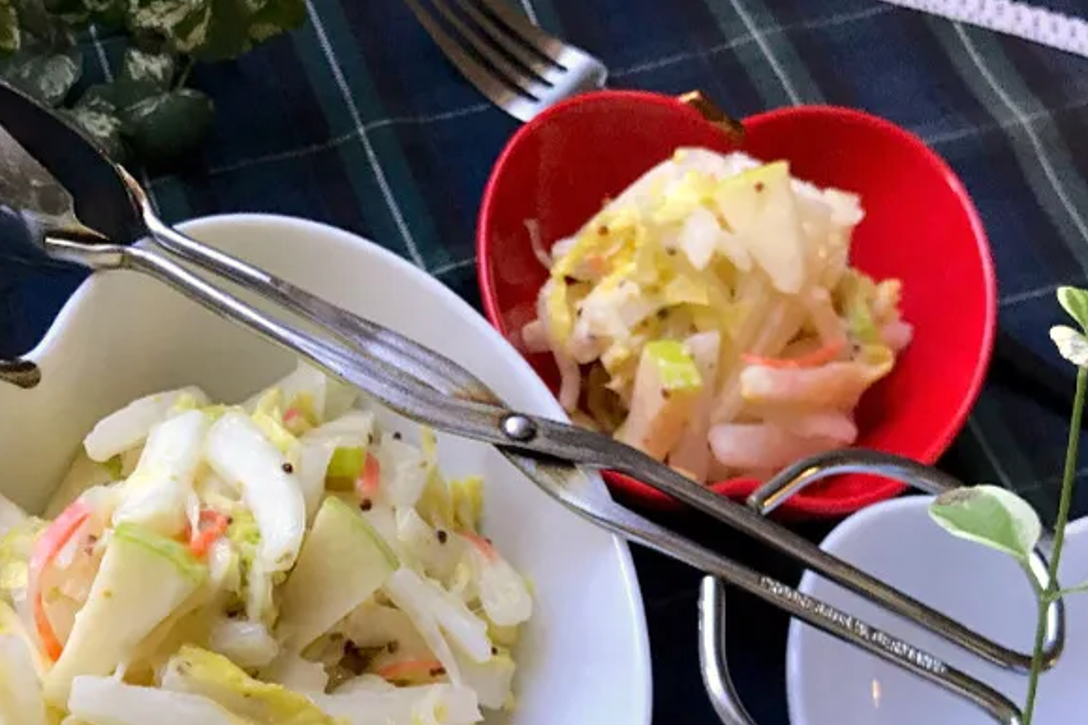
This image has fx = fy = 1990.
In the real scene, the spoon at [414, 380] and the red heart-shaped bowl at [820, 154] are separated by 5 inches, point to point.
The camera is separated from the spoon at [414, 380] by 14 inches.
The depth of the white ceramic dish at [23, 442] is 15 inches.
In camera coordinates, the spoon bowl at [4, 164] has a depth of 15 inches.
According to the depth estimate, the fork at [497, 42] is 19 inches from the camera.
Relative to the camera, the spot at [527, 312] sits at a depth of 17 inches.
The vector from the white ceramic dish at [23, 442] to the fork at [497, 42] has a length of 7 inches.
